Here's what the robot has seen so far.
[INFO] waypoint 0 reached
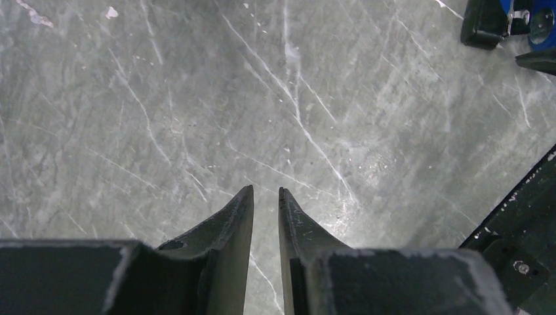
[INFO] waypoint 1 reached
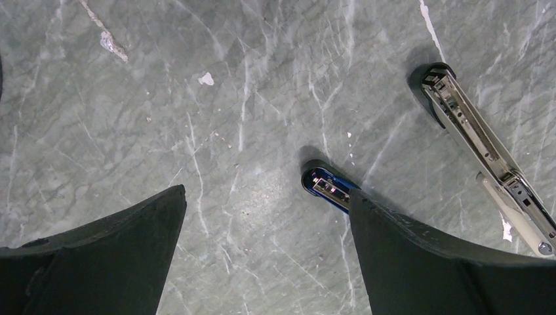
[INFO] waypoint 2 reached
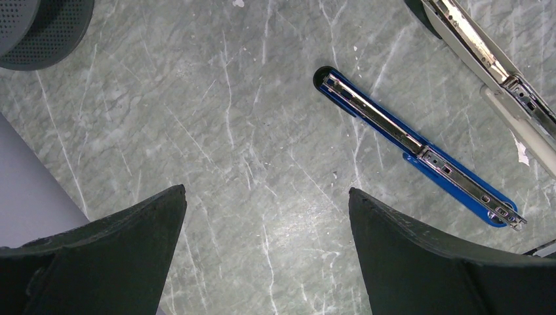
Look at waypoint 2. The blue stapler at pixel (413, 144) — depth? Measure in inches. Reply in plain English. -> It's roughly 11.9 inches from the lens.
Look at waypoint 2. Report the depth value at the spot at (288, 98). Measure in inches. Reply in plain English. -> The depth is 12.8 inches.
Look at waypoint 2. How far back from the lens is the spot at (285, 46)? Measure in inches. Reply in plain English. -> Roughly 12.3 inches.
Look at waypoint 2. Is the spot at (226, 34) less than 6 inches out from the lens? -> no
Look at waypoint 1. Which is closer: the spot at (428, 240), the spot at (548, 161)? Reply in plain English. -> The spot at (428, 240) is nearer.
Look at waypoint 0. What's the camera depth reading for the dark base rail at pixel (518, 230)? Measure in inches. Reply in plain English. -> The camera is 11.4 inches from the dark base rail at pixel (518, 230).
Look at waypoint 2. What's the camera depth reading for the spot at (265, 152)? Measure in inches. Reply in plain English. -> Close to 13.5 inches.
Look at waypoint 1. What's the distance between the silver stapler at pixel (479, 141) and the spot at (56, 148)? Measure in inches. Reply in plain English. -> ~15.0 inches
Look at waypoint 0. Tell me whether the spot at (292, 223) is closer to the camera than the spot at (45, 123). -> yes
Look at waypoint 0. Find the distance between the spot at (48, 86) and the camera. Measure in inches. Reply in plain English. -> Looks like 11.8 inches.
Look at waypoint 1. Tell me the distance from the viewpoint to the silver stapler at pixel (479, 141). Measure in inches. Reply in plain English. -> Approximately 9.8 inches.
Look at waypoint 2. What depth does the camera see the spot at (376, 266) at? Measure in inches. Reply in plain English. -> I'd estimate 4.3 inches.
